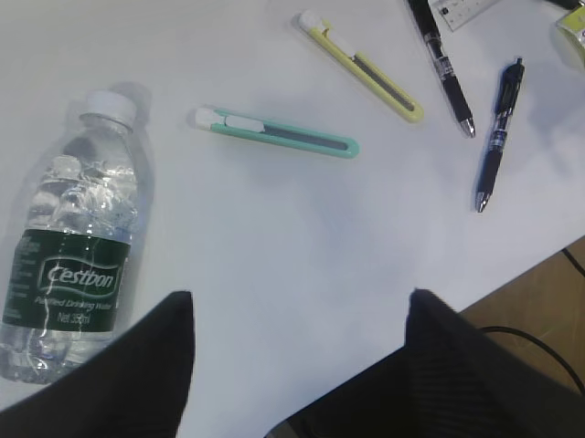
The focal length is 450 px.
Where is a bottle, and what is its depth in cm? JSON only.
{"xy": [71, 251], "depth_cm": 25.6}
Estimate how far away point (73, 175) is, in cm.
27.2
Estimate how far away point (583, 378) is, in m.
1.170
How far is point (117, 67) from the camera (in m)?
0.337
